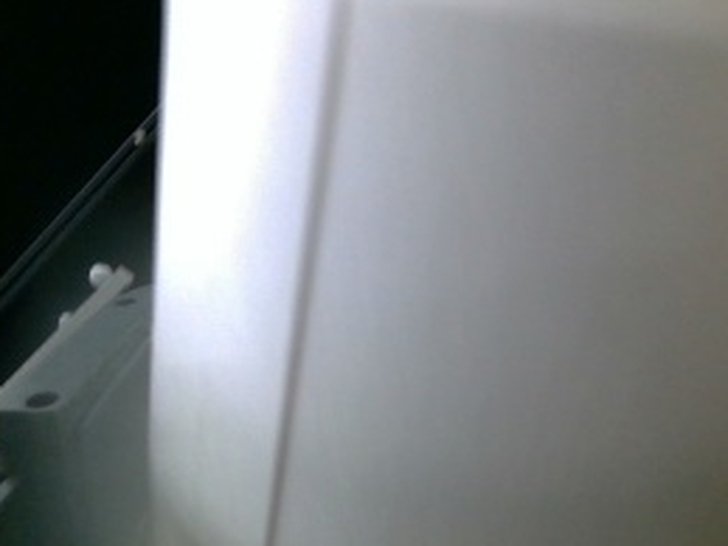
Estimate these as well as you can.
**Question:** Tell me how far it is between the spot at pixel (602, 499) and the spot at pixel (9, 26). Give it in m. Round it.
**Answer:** 1.33 m

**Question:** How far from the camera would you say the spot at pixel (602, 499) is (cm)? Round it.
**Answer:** 5 cm

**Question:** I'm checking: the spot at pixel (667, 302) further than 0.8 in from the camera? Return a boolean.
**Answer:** true

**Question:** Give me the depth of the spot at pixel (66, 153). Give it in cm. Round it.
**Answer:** 115 cm

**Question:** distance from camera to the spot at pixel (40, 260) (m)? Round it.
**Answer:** 1.16 m

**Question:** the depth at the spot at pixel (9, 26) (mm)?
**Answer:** 1109 mm

